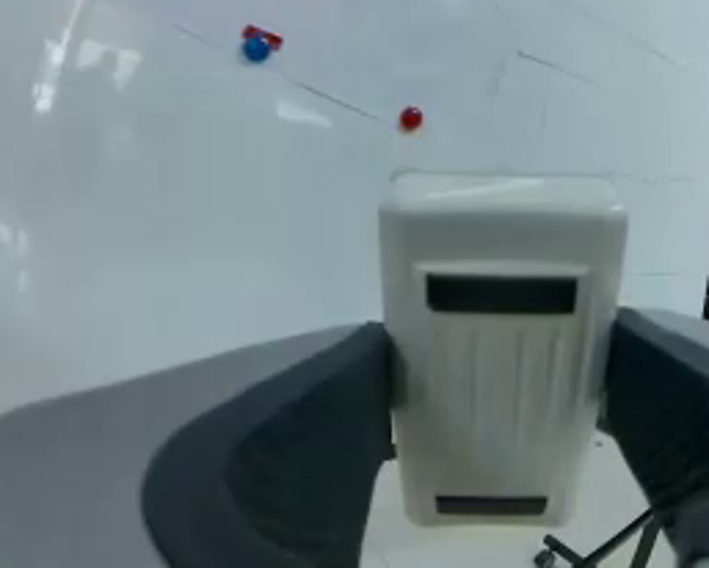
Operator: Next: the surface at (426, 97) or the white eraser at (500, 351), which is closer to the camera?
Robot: white eraser at (500, 351)
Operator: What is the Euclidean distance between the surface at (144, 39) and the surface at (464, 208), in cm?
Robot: 28.2
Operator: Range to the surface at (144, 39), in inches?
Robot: 10.1
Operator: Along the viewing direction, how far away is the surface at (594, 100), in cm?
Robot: 42.3
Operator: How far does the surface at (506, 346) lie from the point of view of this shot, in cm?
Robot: 9.0
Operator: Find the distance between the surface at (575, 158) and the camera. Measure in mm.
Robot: 437
